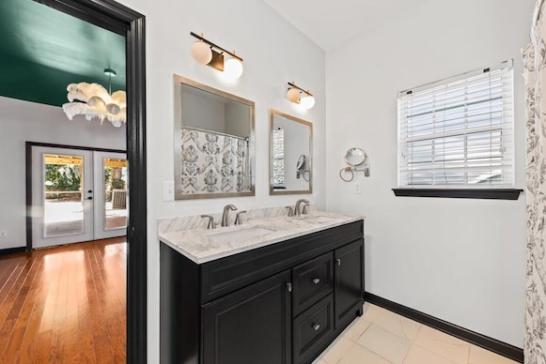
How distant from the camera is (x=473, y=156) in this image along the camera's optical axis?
5.49 feet

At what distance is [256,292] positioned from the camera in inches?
45.9

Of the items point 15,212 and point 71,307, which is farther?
point 15,212

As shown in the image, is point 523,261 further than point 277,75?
No

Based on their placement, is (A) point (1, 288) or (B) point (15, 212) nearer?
(A) point (1, 288)

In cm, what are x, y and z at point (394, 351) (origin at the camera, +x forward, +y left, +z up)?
(161, -88, -123)

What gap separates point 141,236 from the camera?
1301 millimetres

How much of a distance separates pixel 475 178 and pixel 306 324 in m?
1.62

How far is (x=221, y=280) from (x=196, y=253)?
0.17 m

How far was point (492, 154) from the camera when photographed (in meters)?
1.58

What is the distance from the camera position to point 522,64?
147cm

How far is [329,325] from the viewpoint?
64.8 inches

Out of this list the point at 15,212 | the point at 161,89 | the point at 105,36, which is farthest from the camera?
the point at 15,212

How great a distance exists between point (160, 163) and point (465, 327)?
2.51 m

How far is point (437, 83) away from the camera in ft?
5.98

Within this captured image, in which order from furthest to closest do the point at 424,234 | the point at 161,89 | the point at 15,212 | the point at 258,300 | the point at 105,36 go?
the point at 15,212 > the point at 105,36 > the point at 424,234 > the point at 161,89 > the point at 258,300

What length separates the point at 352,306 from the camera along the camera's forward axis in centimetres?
190

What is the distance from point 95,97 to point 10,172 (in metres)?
2.49

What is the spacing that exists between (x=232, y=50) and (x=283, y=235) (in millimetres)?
1453

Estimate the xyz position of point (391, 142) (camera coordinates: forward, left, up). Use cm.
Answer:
(208, -110, 37)

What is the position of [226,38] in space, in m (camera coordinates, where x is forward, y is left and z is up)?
(1.74, 0.34, 1.08)

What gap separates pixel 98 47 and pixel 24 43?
0.69 metres

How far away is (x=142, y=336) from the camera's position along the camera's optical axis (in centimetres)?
129
